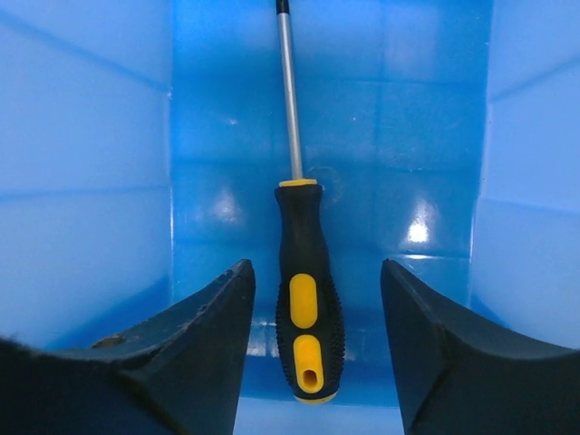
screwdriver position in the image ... [306, 308]
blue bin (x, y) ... [46, 181]
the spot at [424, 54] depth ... 14.7 centimeters
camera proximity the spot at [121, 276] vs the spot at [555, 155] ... the spot at [555, 155]
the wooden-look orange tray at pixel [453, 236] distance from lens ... can't see any wooden-look orange tray
